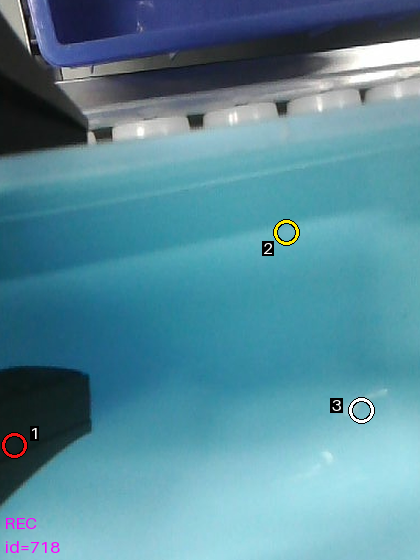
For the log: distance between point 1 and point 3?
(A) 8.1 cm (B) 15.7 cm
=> (B) 15.7 cm
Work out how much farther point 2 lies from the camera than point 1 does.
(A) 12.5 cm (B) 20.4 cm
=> (A) 12.5 cm
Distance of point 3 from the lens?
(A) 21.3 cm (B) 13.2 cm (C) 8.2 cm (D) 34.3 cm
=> (A) 21.3 cm
